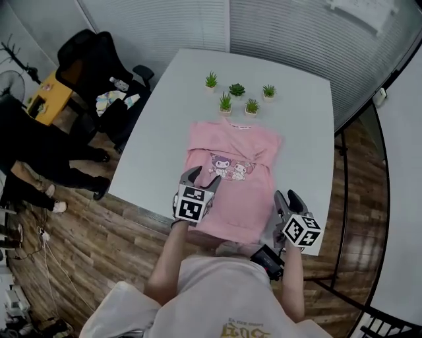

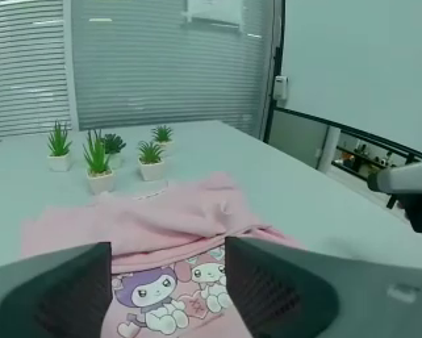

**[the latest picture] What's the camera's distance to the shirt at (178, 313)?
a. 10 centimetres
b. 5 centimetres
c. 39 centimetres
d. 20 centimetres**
d

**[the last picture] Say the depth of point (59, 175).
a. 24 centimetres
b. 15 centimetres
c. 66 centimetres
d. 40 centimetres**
d

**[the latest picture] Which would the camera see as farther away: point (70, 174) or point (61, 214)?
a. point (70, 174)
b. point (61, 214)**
a

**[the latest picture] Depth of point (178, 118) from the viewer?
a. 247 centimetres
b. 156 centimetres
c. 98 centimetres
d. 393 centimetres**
c

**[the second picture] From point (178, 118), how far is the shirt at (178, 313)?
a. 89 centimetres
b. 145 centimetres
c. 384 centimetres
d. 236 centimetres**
a

